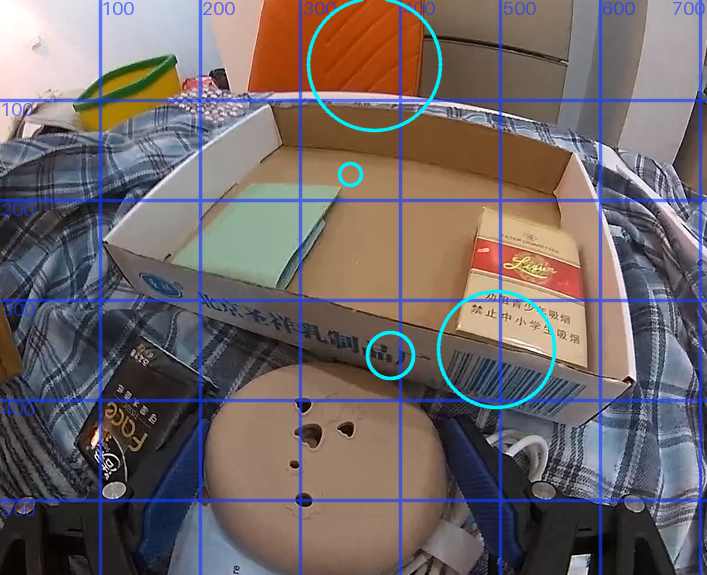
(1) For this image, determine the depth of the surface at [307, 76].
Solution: 560 mm
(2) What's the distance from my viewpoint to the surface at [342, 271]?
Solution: 179 mm
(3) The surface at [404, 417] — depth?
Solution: 110 mm
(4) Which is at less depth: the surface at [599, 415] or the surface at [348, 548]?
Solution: the surface at [348, 548]
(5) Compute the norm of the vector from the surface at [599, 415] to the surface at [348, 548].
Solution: 123 mm
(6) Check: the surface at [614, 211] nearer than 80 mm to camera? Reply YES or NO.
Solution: NO
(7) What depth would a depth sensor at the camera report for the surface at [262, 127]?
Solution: 252 mm
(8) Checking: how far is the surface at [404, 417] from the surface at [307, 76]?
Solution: 635 mm
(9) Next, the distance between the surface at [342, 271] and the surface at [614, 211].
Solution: 207 mm
